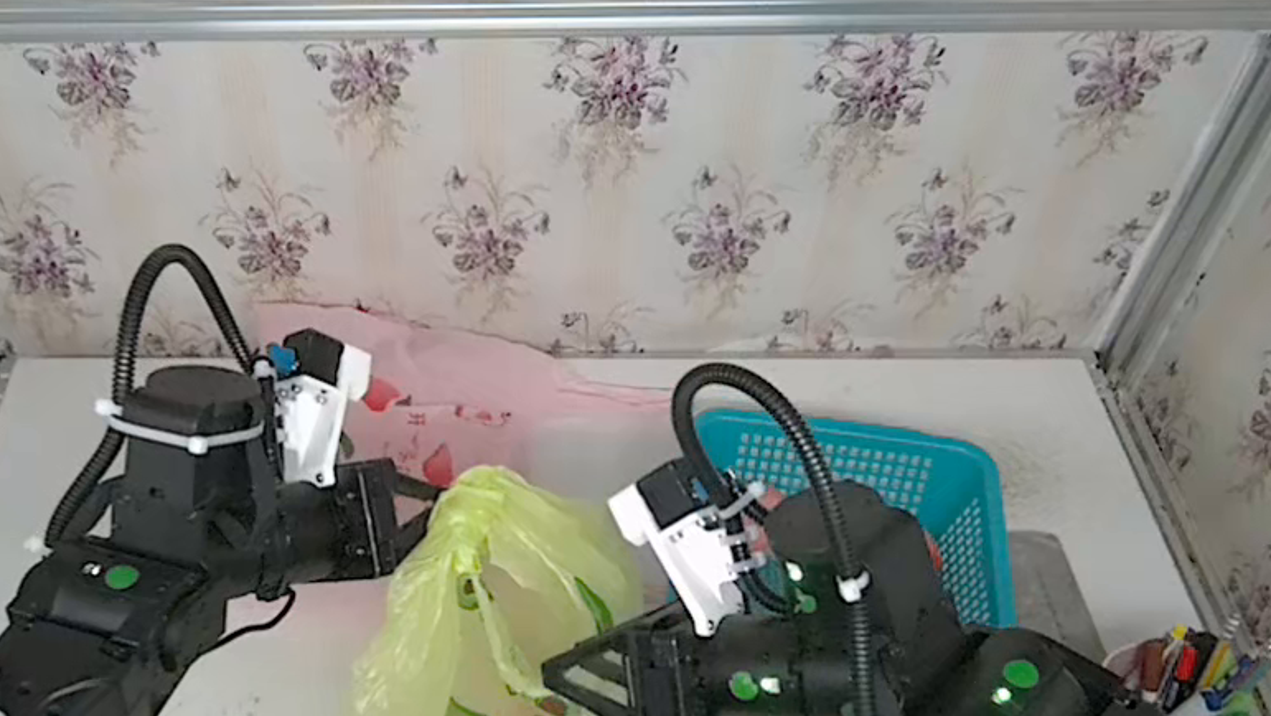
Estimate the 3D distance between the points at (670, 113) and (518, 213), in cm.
16.8
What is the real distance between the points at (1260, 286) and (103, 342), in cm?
108.9
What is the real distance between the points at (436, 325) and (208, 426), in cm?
65.4
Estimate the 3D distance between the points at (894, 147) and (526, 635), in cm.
60.4
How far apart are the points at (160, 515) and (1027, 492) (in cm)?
83.5
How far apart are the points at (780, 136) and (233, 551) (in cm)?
68.7
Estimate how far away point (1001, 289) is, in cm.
122.1
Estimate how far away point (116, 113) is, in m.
1.05
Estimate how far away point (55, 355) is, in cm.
122.9
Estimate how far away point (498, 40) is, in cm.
101.6
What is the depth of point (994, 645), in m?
0.55
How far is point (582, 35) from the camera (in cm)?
101.9
